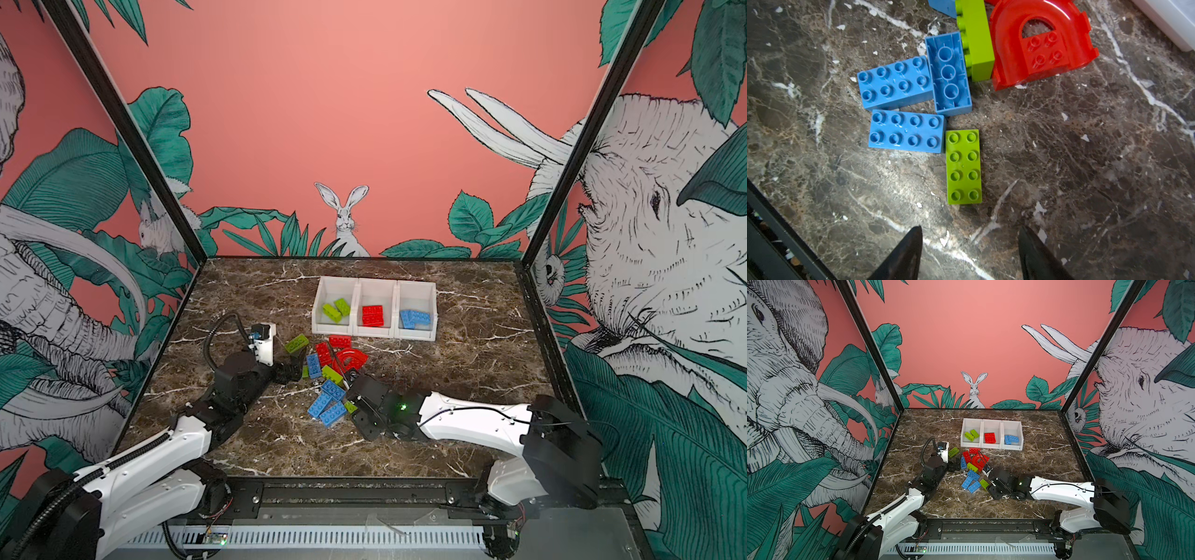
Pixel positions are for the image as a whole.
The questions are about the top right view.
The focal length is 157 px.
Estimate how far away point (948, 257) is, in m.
0.15
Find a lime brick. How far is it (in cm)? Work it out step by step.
Position in the image: (963, 167)
Opposite edges: (946, 167), (980, 166)
Span in the image = √((980 − 946)² + (167 − 166)²) = 34 px
Actual span ≈ 3.1 cm
Depth = focal length × actual span ÷ span in the image = 157 × 3.1 ÷ 34 = 14.3 cm
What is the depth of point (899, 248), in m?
0.07
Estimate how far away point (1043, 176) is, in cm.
15.3
